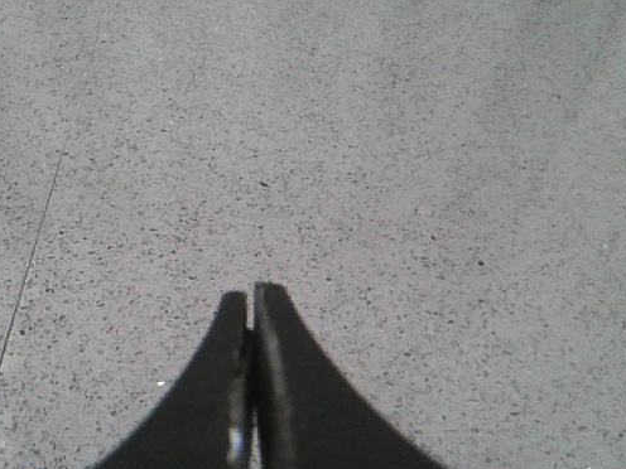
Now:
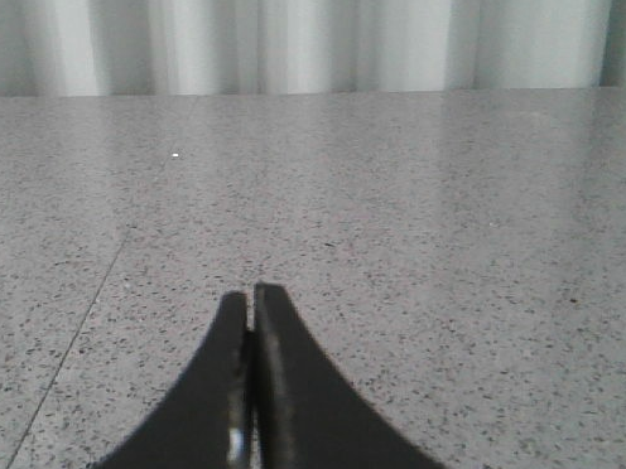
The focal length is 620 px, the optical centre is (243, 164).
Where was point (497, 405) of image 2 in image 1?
[397, 393]
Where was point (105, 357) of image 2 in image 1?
[46, 340]
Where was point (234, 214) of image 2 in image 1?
[169, 137]
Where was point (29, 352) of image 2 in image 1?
out of view
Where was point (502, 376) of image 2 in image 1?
[406, 358]
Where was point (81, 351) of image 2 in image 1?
[22, 331]
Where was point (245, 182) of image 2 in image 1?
[181, 84]
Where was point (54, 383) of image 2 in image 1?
[0, 374]
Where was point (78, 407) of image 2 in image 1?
[25, 403]
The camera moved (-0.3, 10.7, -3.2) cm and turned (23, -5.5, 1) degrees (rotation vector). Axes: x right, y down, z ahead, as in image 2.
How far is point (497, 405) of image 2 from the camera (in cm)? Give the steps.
Same point in image 1: (397, 393)
Lens distortion: small
Corrected for the turn = (397, 393) rotated by (-23, 5.5, -1) degrees = (527, 760)
Disparity in y = 760 - 405 = 355 px
Pixels from centre = 760 - 164 = 596 px
Depth = (focal length · move down - pixels from centre · move ahead) / disparity = (620 · 10.7 - 596 · (-3.2)) / 355 = (6634 - (-1907.2)) / 355 = 8541.2 / 355 = 24.1 cm
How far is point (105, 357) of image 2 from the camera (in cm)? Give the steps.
Same point in image 1: (46, 340)
Lens distortion: small
Corrected for the turn = (46, 340) rotated by (-23, 5.5, -1) degrees = (79, 656)
Disparity in y = 656 - 357 = 299 px
Pixels from centre = 656 - 164 = 492 px
Depth = (focal length · move down - pixels from centre · move ahead) / disparity = (620 · 10.7 - 492 · (-3.2)) / 299 = (6634 - (-1574.4)) / 299 = 8208.4 / 299 = 27.5 cm
